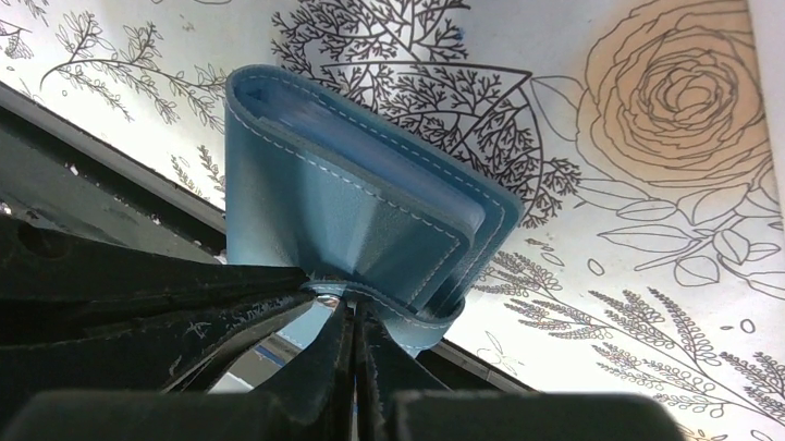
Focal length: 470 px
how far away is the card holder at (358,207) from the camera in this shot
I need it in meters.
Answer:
0.115 meters
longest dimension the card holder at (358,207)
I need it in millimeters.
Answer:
75 millimeters
